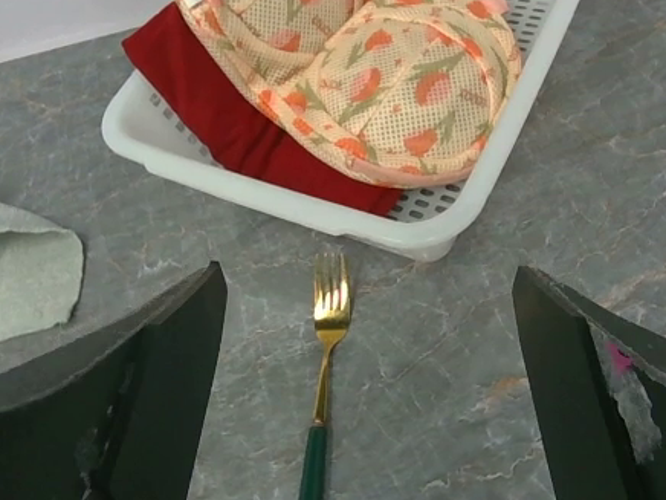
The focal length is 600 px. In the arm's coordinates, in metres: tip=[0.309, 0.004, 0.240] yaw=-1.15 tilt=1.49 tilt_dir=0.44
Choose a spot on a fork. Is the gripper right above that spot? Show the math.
Fork: pixel (333, 297)
Going straight down, the gripper lands at: (464, 470)
Error right in the image: about -0.076 m
Error up in the image: about 0.110 m
Image right, in the arm's axes = (cos(yaw), sin(yaw)) = (cos(-1.15), sin(-1.15)) = (0.408, -0.913)
Image up, in the arm's axes = (-sin(yaw), cos(yaw)) = (0.913, 0.408)
Move = error right * image right + error up * image up = -0.076 * (0.408, -0.913) + 0.110 * (0.913, 0.408) = (0.069, 0.114) m
New position = tip + move = (0.309, 0.004) + (0.069, 0.114) = (0.378, 0.118) m
Distance to move = sqrt(0.069^2 + 0.114^2) = 0.133 m
Lined up (within 0.02 m)? 0.133 >= 0.02, so no
